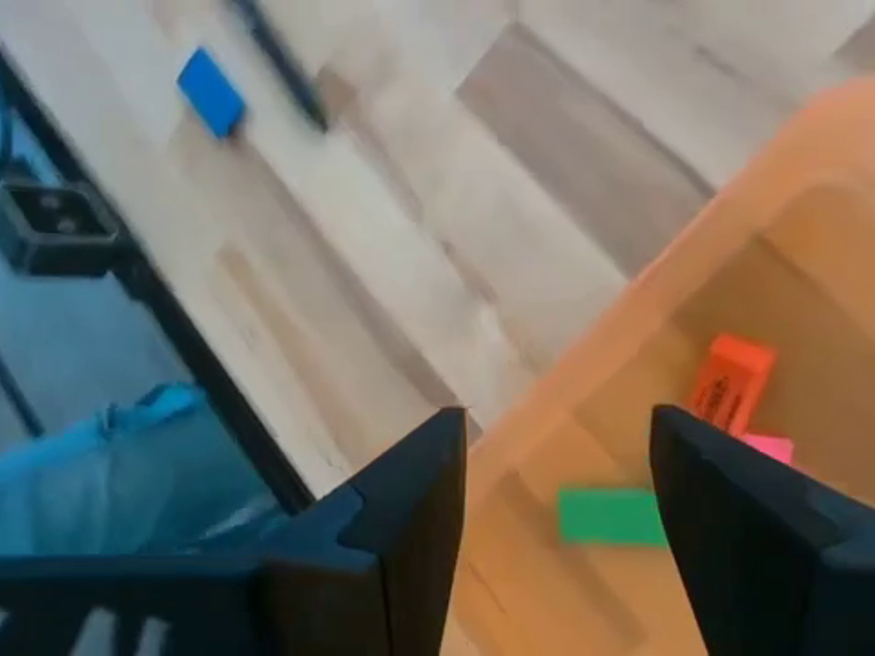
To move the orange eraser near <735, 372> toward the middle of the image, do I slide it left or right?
Left
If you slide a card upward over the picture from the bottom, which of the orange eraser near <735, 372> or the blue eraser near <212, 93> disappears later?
The blue eraser
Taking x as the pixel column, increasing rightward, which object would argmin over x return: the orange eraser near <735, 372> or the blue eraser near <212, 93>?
The blue eraser
